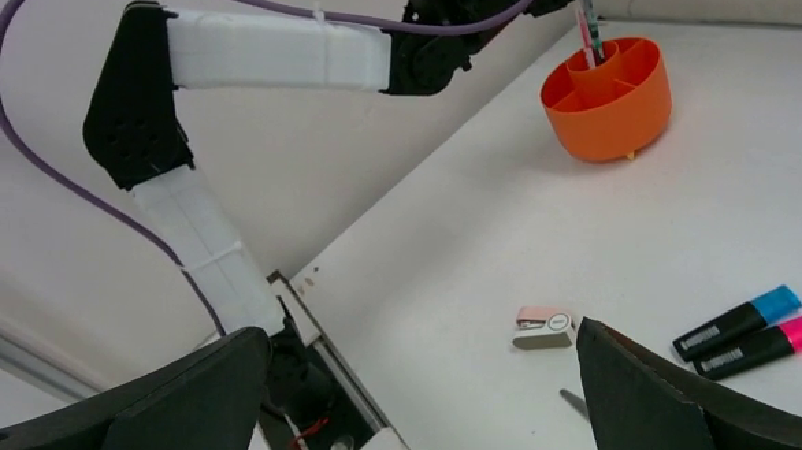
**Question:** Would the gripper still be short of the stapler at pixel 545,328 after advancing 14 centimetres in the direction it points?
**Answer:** yes

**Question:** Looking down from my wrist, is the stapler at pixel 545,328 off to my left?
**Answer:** no

